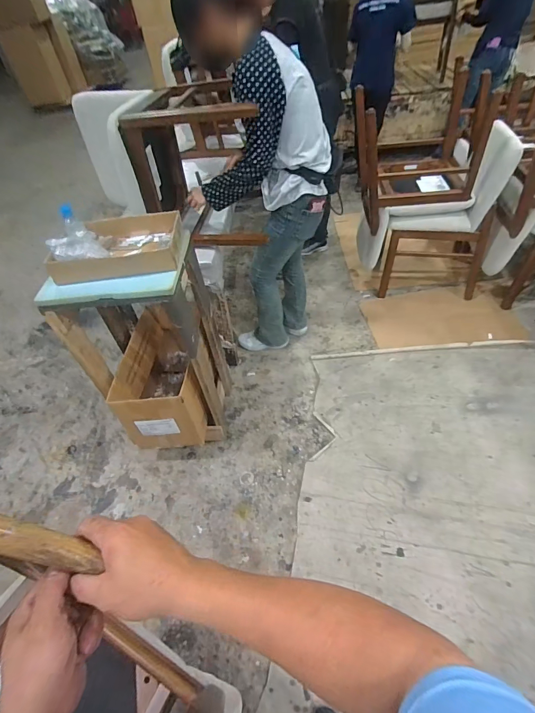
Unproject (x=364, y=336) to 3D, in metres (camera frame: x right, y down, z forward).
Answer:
(0.535, -0.113, 1.994)

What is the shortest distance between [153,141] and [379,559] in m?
1.737

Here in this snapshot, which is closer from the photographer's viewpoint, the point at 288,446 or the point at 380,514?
the point at 380,514

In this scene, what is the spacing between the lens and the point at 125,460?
5.228ft

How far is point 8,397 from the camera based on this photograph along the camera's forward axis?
6.161ft

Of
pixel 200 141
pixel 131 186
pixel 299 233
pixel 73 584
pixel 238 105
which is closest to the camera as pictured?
pixel 73 584

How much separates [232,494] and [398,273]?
5.274ft

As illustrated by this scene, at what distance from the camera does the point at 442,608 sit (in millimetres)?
1104

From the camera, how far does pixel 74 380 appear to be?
192.2 cm

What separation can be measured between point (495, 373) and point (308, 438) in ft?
3.151

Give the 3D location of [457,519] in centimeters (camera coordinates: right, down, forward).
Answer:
(67.5, 58.1, 128.0)

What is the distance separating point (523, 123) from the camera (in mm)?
2128

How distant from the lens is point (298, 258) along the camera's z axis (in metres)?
1.684

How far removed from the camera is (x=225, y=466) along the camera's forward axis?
153.2cm

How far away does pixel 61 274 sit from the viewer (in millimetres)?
1045

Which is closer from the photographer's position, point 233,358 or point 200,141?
point 233,358

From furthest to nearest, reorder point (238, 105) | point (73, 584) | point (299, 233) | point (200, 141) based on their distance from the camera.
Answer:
point (200, 141), point (299, 233), point (238, 105), point (73, 584)

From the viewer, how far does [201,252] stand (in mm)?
1338

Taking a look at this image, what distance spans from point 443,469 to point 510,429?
348 millimetres

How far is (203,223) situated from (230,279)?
926 millimetres

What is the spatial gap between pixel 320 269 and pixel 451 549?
1.797m

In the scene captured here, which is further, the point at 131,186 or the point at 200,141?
the point at 200,141

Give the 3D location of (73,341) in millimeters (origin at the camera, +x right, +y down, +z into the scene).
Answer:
(-636, -49, 1180)
